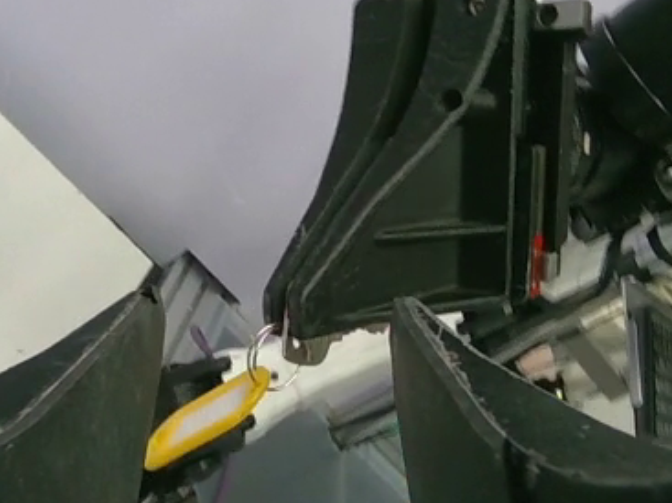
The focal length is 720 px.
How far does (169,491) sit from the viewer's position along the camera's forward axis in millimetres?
611

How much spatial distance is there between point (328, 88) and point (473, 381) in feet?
2.143

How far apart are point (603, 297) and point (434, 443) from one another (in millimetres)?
717

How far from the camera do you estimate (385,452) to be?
977mm

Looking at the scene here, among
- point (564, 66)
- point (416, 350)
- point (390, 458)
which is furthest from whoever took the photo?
point (390, 458)

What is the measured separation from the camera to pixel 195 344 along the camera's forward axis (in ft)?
2.544

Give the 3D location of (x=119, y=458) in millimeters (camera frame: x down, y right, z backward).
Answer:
(33, -35, -115)

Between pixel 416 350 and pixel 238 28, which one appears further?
pixel 238 28

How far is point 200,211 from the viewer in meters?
0.813

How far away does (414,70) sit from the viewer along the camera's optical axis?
0.227 meters

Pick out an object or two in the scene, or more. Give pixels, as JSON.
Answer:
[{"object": "thin silver ring", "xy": [264, 361]}]

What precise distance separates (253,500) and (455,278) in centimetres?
56.5

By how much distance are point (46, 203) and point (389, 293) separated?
0.590 m

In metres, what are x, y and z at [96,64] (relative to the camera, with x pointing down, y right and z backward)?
(-0.196, -0.252, -0.735)

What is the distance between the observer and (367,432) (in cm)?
89.6

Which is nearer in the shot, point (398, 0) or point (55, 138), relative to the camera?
point (398, 0)

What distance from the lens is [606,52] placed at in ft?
0.909

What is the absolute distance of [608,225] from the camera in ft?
1.121
